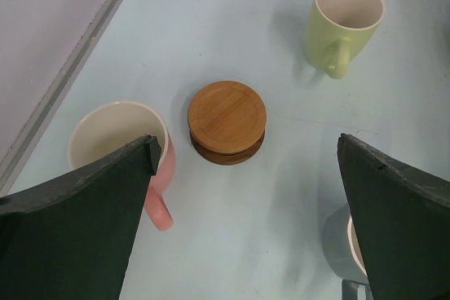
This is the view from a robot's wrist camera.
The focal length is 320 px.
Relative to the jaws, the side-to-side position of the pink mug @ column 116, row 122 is 0.121 metres left.
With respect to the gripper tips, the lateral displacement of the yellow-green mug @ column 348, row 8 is 0.129 metres right.
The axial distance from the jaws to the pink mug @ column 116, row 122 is 0.097 metres.
